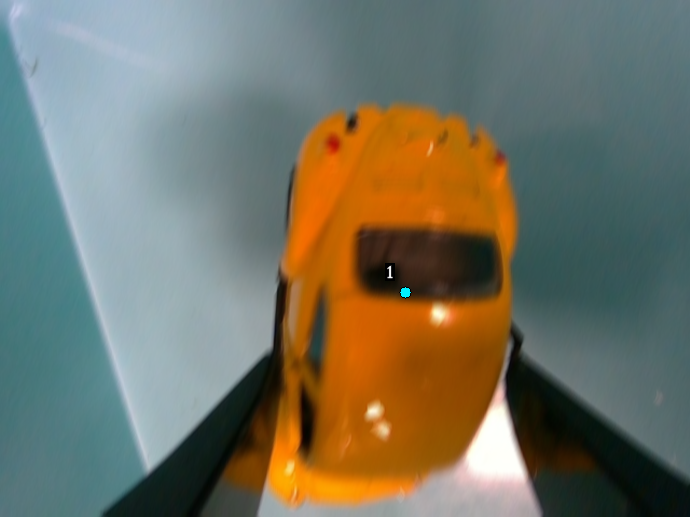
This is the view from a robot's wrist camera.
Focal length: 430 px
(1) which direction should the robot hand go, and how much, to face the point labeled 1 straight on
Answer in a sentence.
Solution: The in-plane displacement between the gripper axis and the point labeled 1 amounts to 0.0 inches to the right and 1.2 inches up.
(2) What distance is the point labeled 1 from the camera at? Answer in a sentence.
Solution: In this image, the depth of the point labeled 1 is roughly 2.8 inches.
